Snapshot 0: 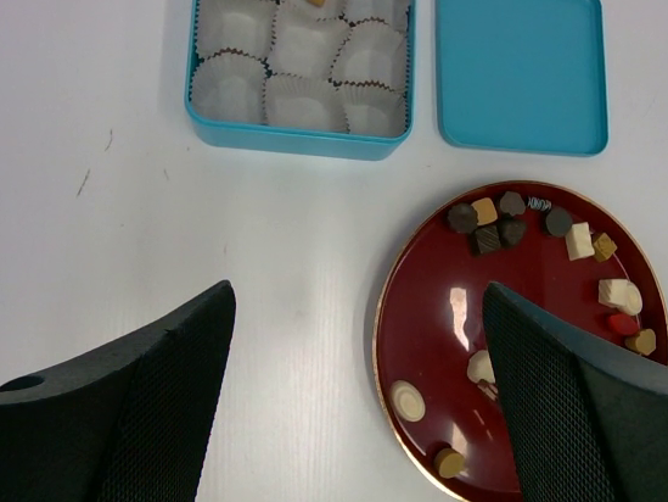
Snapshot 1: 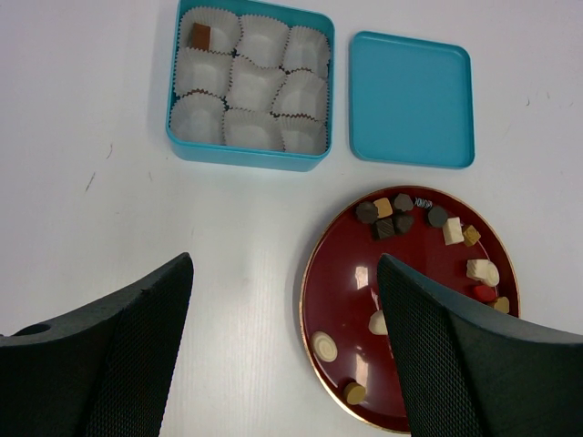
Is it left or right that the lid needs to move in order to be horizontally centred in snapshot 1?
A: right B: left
B
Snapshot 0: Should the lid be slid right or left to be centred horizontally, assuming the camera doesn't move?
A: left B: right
A
